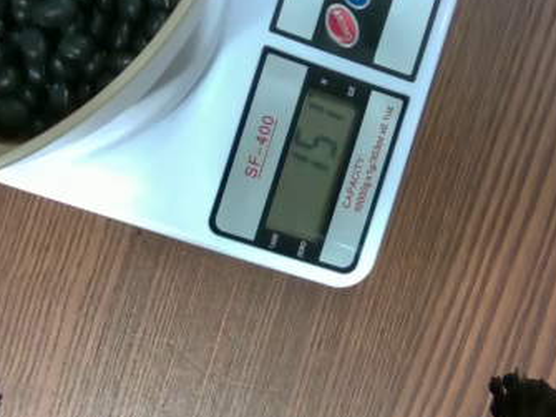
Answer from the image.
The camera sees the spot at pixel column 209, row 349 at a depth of 20.9 cm.
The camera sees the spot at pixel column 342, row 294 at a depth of 21.0 cm.
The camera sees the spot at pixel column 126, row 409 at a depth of 20.9 cm.
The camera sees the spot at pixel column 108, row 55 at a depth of 15.7 cm.
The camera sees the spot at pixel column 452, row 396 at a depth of 21.1 cm.
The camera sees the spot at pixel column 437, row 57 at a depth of 19.5 cm.
